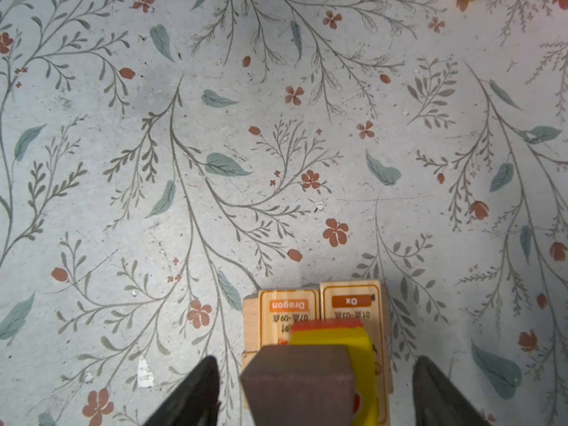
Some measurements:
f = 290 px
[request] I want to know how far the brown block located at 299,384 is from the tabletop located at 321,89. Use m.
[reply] 0.174 m
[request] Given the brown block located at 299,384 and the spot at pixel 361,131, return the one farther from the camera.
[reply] the spot at pixel 361,131
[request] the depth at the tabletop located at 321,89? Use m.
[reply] 0.198 m
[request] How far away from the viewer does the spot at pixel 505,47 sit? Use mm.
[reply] 187 mm
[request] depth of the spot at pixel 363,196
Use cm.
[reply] 18.4 cm
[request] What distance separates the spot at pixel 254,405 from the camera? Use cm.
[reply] 8.1 cm
